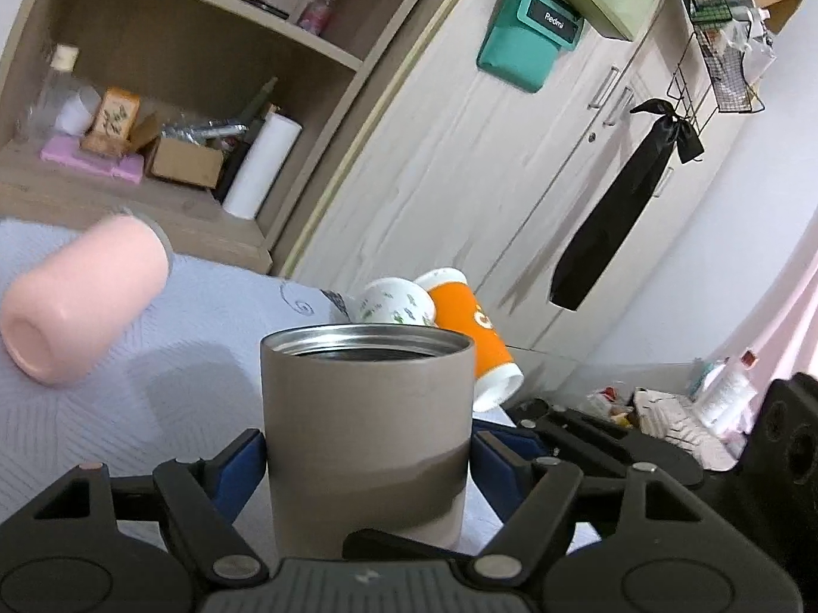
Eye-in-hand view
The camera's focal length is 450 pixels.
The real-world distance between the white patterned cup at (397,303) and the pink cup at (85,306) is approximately 0.25 m.
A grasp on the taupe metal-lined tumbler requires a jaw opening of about 0.06 m.
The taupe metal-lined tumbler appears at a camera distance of 0.11 m.
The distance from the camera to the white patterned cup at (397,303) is 0.37 m.
